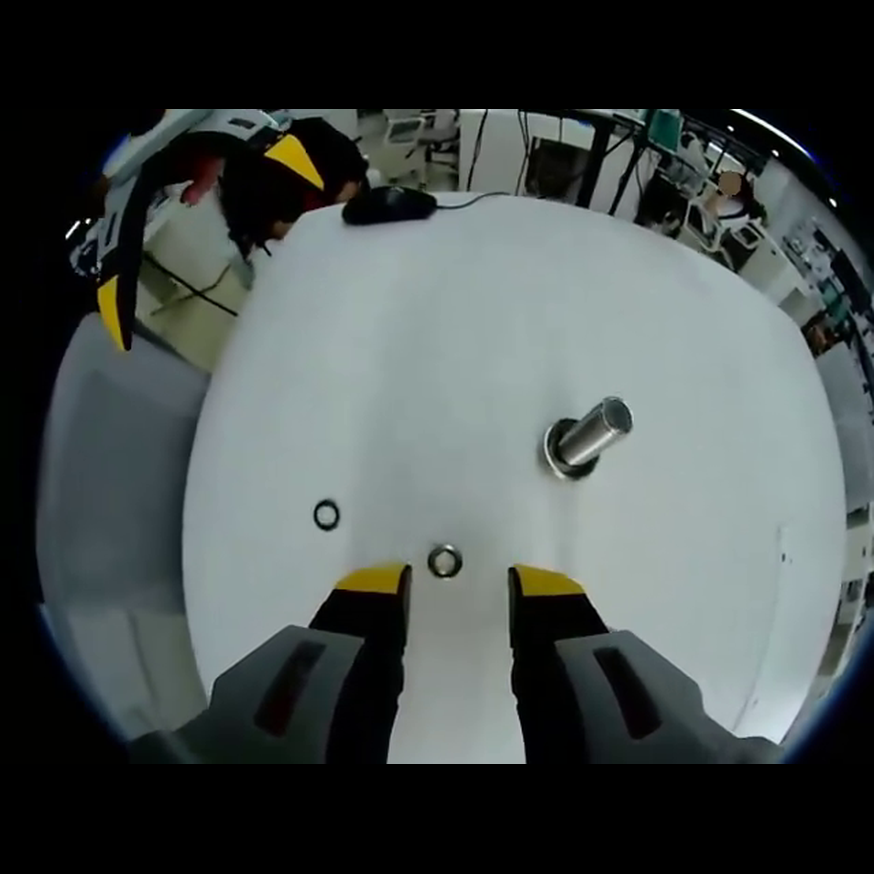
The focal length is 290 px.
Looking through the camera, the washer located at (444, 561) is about 14.7 centimeters away.
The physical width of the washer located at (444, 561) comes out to 1.8 centimeters.
